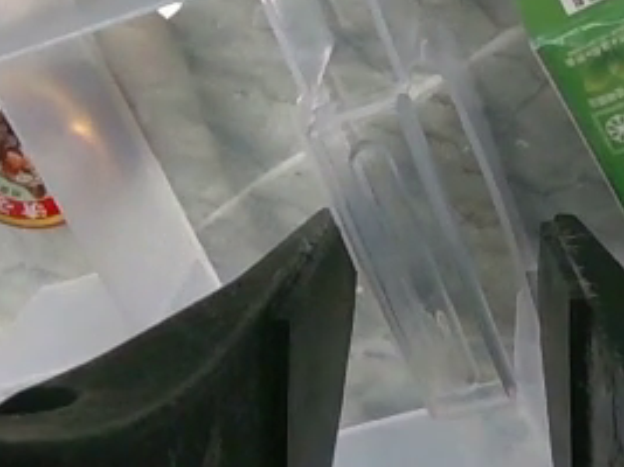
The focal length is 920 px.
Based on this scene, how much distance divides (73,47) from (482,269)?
0.074 m

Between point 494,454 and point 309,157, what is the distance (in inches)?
2.71

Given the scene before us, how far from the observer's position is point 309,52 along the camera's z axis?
0.463ft

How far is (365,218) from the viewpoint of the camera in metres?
0.152

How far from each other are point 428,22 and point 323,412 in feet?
0.190

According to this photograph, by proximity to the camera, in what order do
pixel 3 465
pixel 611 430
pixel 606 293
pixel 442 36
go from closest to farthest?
pixel 3 465 → pixel 611 430 → pixel 606 293 → pixel 442 36

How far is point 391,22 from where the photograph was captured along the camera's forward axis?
13.6cm

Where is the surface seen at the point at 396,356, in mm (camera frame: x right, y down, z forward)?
(15, 22, 169)

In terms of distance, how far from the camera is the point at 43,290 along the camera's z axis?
17.3 cm

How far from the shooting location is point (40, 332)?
17.8cm

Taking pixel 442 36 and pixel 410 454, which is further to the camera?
pixel 410 454

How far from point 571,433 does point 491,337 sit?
59 millimetres

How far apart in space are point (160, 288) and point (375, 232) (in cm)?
3.9

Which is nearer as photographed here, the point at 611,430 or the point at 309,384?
the point at 611,430

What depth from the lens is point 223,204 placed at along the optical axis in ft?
0.518

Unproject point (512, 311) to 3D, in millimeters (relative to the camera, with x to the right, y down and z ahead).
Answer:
(35, 14, 159)

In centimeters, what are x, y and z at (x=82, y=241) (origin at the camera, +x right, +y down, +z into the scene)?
(-3.7, 0.1, 16.0)

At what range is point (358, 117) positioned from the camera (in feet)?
0.475

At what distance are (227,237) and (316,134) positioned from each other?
0.026 m

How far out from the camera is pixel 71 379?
0.285 feet

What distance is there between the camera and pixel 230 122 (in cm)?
15.0

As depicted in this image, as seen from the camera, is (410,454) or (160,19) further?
(410,454)

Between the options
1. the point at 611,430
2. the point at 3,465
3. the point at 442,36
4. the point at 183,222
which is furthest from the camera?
the point at 183,222
